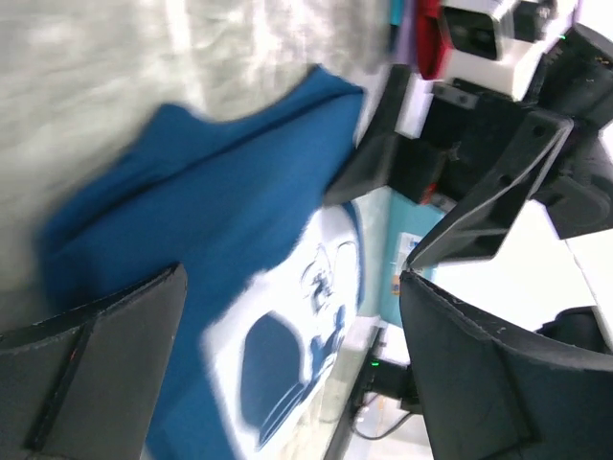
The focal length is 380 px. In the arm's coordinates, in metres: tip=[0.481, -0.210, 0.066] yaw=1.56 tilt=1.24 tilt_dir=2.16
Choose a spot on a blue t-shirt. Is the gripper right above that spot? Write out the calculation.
Blue t-shirt: at (220, 198)
Going straight down, the gripper lands at: (208, 261)
Offset right in the image ≈ 0.011 m
Offset up in the image ≈ 0.026 m
Image right, in the arm's axes = (cos(yaw), sin(yaw)) = (cos(1.56), sin(1.56)) = (0.011, 1.000)
Image up, in the arm's axes = (-sin(yaw), cos(yaw)) = (-1.000, 0.011)
Move = offset right × image right + offset up × image up = 0.011 × (0.011, 1.000) + 0.026 × (-1.000, 0.011) = (-0.026, 0.011) m
Target = tip + move = (0.481, -0.210) + (-0.026, 0.011) = (0.455, -0.199) m
Length of the move = √((-0.026)² + 0.011²) = 0.028 m
Lined up (within 0.02 m)? 0.028 ≥ 0.02, so no
